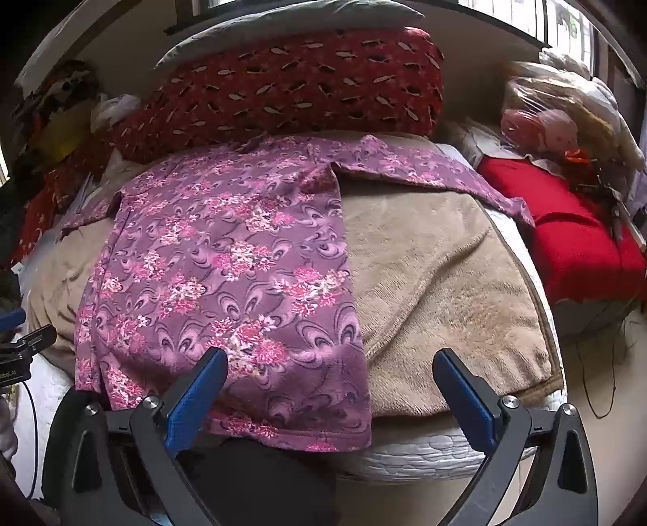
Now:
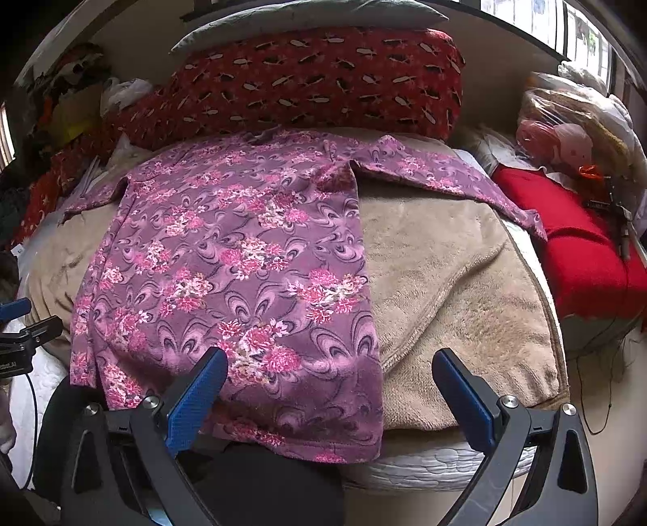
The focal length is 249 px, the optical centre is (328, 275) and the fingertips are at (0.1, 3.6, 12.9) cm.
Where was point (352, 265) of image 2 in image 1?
[335, 260]
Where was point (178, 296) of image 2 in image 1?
[174, 299]
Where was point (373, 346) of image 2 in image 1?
[356, 334]
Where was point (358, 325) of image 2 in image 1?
[341, 316]
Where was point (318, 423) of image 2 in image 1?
[308, 411]
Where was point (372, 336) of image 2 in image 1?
[354, 324]
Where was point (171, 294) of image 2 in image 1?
[167, 298]
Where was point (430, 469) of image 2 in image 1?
[425, 456]
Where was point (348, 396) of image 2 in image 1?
[335, 384]
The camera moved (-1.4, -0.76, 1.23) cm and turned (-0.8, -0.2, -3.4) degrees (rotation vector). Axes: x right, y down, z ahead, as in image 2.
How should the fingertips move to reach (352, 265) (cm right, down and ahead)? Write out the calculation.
Match in image 1: (335, 260)
Lens distortion: small
Without the rotation = (335, 260) rotated by (0.8, 0.2, 3.4) degrees = (337, 257)
Disparity in x = 337 − 352 = -15 px
Pixels from centre = 337 − 328 = 9 px
Depth = (focal length × move right − pixels from centre × move ahead) ÷ disparity = (249 × (-1.4) − 9 × 1.23) ÷ (-15) = (-348.6 − 11.07) ÷ (-15) = -359.67 ÷ (-15) = 24.0 cm
Right of the camera = (x − centre x) × depth ÷ focal length = (352 − 328) × 24.0 ÷ 249 = 2.3 cm
Down from the camera = (y − centre y) × depth ÷ focal length = (265 − 275) × 24.0 ÷ 249 = -1.0 cm
From the fingertips = (right, down, depth) − fingertips = (2.3, -1.0, 24.0) − (0.1, 3.6, 12.9) = (2.2, -4.6, 11.1) cm
Between the fingers? no
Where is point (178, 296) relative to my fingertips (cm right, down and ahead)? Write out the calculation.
Match in image 1: (174, 299)
Lens distortion: significant, but it mostly cancels in the depth
Without the rotation = (174, 299) rotated by (0.8, 0.2, 3.4) degrees = (174, 286)
Disparity in y = 286 − 296 = -10 px
Pixels from centre = 286 − 275 = 11 px
Depth = (focal length × move down − pixels from centre × move ahead) ÷ disparity = (249 × (-0.76) − 11 × 1.23) ÷ (-10) = (-189.24 − 13.53) ÷ (-10) = -202.77 ÷ (-10) = 20.3 cm
Right of the camera ≈ -14.1 cm
Down from the camera ≈ 1.9 cm
From the fingertips = (right, down, depth) − fingertips = (-14.1, 1.9, 20.3) − (0.1, 3.6, 12.9) = (-14.2, -1.7, 7.4) cm
Between the fingers? no
